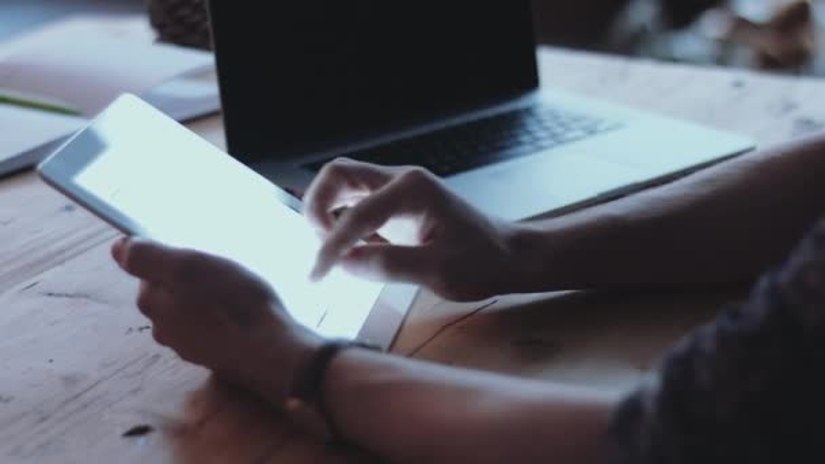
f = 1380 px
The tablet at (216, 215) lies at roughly 770 millimetres from the camera.
